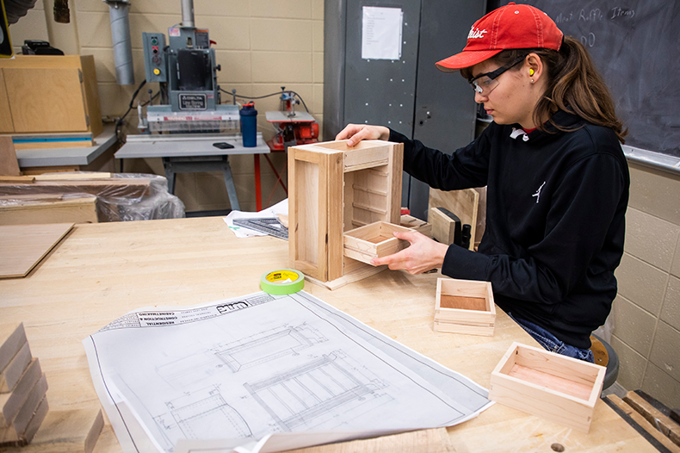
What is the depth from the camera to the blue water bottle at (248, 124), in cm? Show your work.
Opposite edges: (249, 101), (248, 147)
Actual span across the view ~ 27.6 cm
Apparent span = sqrt((249 - 248)**2 + (147 - 101)**2) = 46 px
Focal length ~ 450 px
Depth = focal length * actual span / apparent span = 450 * 27.6 / 46 = 270.0 cm
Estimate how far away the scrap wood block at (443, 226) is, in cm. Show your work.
Opposite edges: (445, 208), (445, 244)
Actual span across the view ~ 11.3 cm
Apparent span = 244 - 208 = 36 px
Depth = focal length * actual span / apparent span = 450 * 11.3 / 36 = 141.2 cm
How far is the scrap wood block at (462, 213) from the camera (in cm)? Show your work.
Opposite edges: (471, 188), (471, 250)
Actual span across the view ~ 23.4 cm
Apparent span = 250 - 188 = 62 px
Depth = focal length * actual span / apparent span = 450 * 23.4 / 62 = 169.8 cm
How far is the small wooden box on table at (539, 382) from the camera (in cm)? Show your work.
Opposite edges: (495, 367), (596, 401)
Actual span across the view ~ 18.1 cm
Apparent span = sqrt((596 - 495)**2 + (401 - 367)**2) = 107 px
Depth = focal length * actual span / apparent span = 450 * 18.1 / 107 = 76.1 cm
